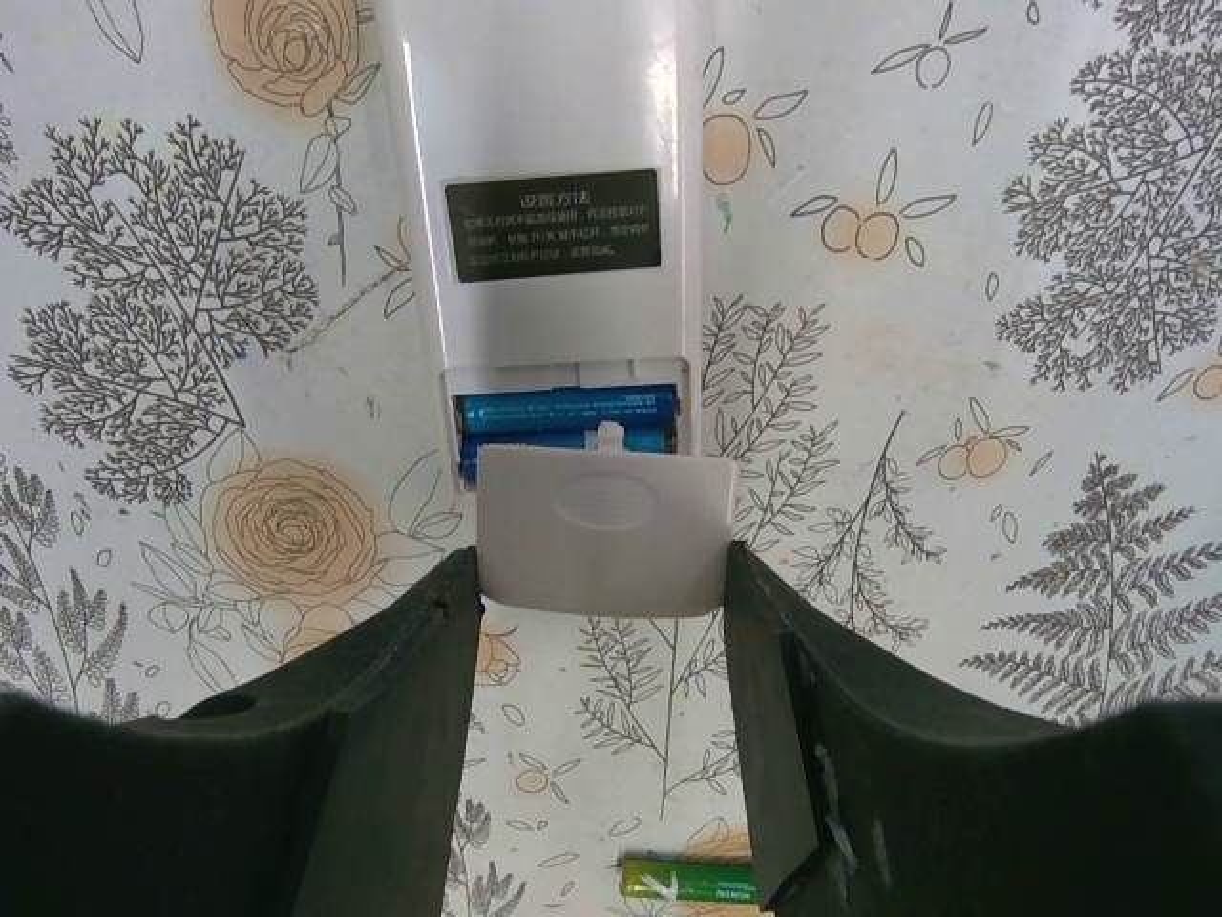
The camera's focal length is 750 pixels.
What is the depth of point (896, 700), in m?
0.075
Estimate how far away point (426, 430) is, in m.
0.167
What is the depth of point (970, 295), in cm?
15.9
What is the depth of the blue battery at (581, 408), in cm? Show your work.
True span ≈ 4.4 cm
Edges: (457, 414), (676, 405)
Span in the image = √((676 − 457)² + (414 − 405)²) = 219 px
Depth = focal length × true span / span in the image = 750 × 4.4 / 219 = 15.1 cm
